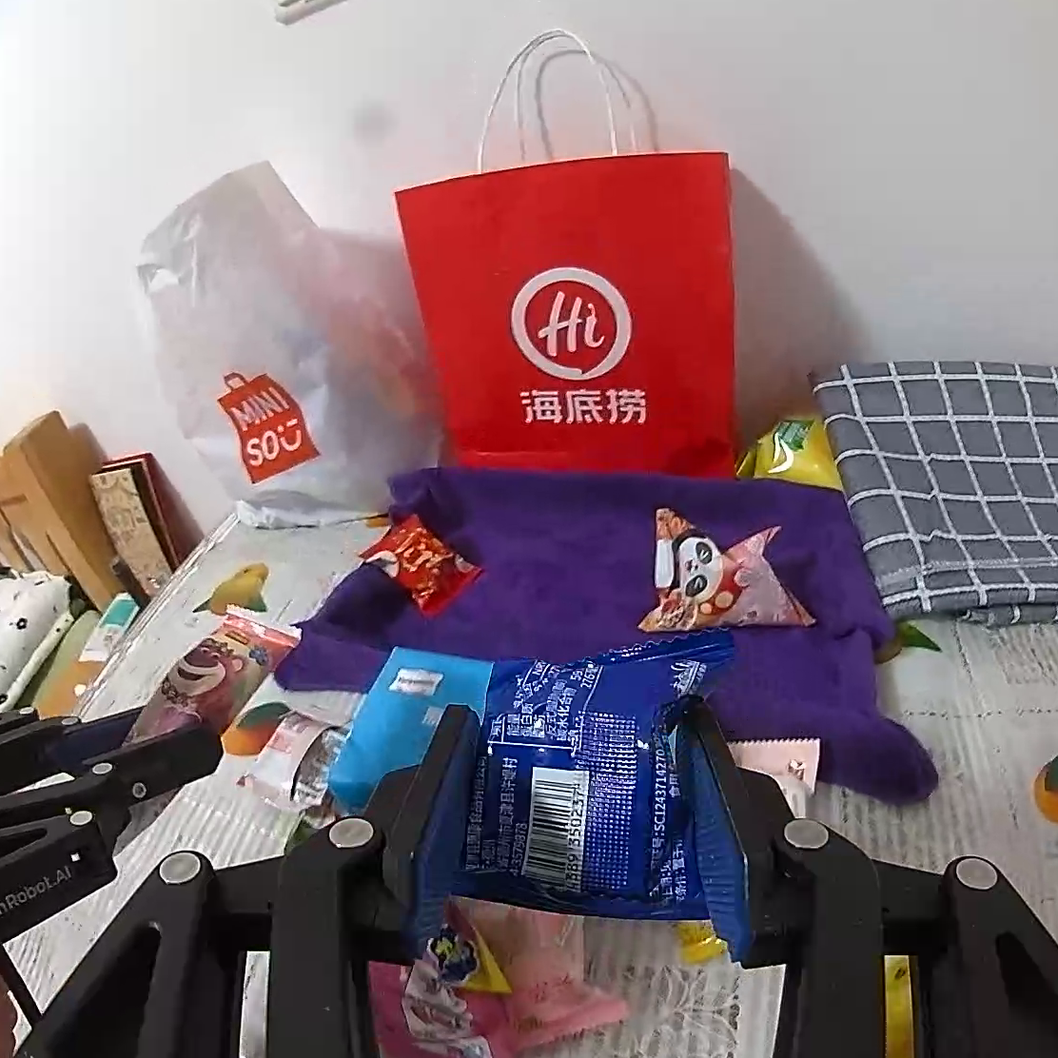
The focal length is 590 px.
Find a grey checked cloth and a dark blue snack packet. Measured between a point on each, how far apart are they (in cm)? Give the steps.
Grey checked cloth: at (1008, 495), depth: about 36.4 cm
Dark blue snack packet: at (579, 821), depth: about 9.6 cm
Difference across the image: about 34.8 cm
Depth difference = 36.4 - 9.6 = 26.8 cm
Distance = sqrt(difference across the image^2 + depth difference^2) = sqrt(34.8^2 + 26.8^2) = 43.9 cm
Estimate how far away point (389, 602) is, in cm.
39.3
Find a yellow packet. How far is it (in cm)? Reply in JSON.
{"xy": [792, 451], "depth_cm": 42.7}
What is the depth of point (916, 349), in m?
0.43
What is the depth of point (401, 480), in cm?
46.6
